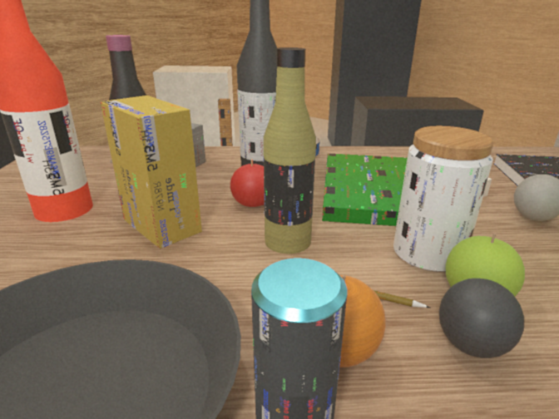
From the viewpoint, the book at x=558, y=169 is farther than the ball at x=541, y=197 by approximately 0.17 meters.
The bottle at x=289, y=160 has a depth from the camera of 0.42 meters.
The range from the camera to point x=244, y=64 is 0.59 meters.
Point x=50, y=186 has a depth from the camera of 0.52 meters.
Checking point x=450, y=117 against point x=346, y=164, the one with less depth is point x=346, y=164.
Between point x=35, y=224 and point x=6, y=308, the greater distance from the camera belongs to point x=35, y=224.
